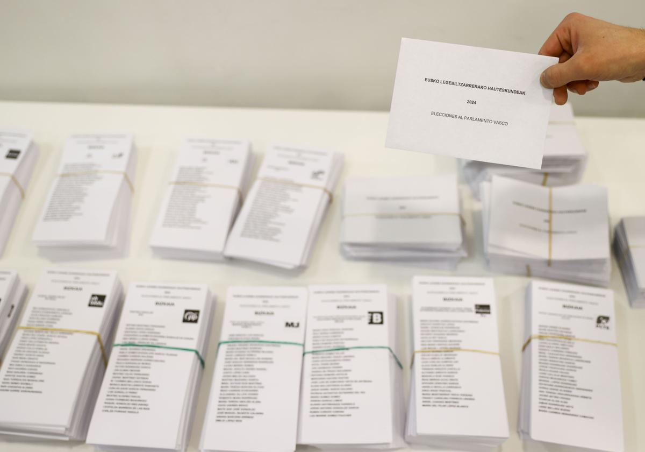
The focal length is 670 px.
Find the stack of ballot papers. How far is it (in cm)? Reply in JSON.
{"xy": [352, 370], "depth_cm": 77.1}
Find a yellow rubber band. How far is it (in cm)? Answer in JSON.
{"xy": [565, 338], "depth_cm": 78.5}
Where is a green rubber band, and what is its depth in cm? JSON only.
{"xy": [358, 348], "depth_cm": 78.4}
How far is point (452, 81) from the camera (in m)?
0.694
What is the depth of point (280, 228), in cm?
88.8
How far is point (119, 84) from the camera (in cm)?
107.9
